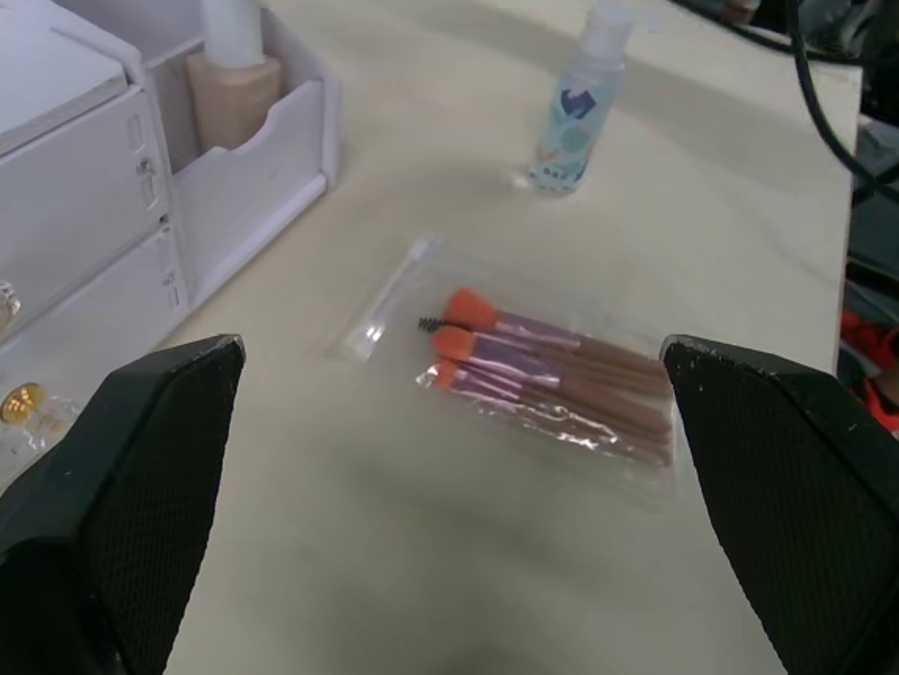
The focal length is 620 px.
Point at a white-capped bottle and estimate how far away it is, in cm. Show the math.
Position in the image: (590, 80)
Edge pixels: (546, 189), (620, 8)
Size in the image = sqrt((620 - 546)^2 + (189 - 8)^2) = 196 px
Actual size: about 10.1 cm
Distance = focal length * actual size / size in the image = 620 * 10.1 / 196 = 31.9 cm
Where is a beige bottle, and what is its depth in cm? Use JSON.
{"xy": [234, 80], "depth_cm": 26.9}
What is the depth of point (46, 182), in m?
0.174
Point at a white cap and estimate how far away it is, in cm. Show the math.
Position in the image: (611, 22)
Edge pixels: (598, 59), (615, 7)
Size in the image = sqrt((615 - 598)^2 + (59 - 7)^2) = 55 px
Actual size: about 2.6 cm
Distance = focal length * actual size / size in the image = 620 * 2.6 / 55 = 29.3 cm
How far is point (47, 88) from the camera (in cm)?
17.5
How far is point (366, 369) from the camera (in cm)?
26.5
